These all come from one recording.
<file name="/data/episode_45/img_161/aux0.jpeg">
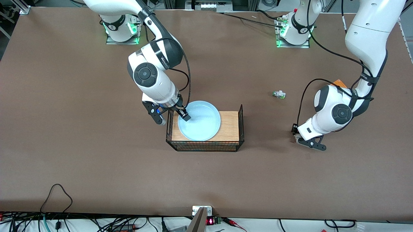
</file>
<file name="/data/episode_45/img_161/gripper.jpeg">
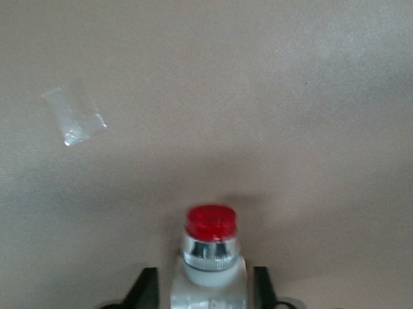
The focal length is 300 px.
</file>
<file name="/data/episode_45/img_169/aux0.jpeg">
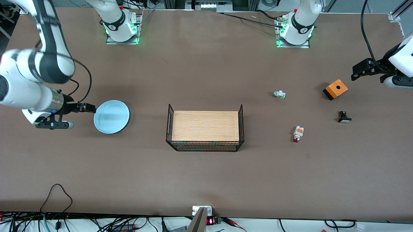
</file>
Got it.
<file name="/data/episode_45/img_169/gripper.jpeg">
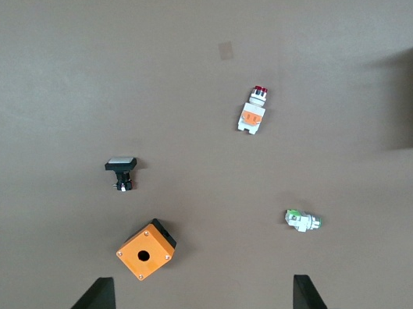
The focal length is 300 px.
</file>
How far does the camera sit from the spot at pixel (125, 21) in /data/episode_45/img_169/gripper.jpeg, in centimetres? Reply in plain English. Seen from the camera, the spot at pixel (125, 21) in /data/episode_45/img_169/gripper.jpeg lies at a depth of 55.2 centimeters.
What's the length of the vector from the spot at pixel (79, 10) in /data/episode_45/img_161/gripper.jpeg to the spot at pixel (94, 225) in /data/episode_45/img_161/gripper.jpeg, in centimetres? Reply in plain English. The distance separating the spot at pixel (79, 10) in /data/episode_45/img_161/gripper.jpeg and the spot at pixel (94, 225) in /data/episode_45/img_161/gripper.jpeg is roughly 11.0 centimeters.
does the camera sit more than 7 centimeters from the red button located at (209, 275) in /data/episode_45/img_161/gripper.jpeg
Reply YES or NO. YES
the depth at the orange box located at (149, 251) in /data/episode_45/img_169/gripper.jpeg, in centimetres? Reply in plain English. The distance between the lens and the orange box located at (149, 251) in /data/episode_45/img_169/gripper.jpeg is 54.6 centimeters.
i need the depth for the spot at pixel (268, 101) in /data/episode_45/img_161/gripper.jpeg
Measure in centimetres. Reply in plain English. The spot at pixel (268, 101) in /data/episode_45/img_161/gripper.jpeg lies at roughly 15.7 centimeters from the camera.
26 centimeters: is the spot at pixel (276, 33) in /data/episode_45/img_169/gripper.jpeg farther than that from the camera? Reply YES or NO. YES
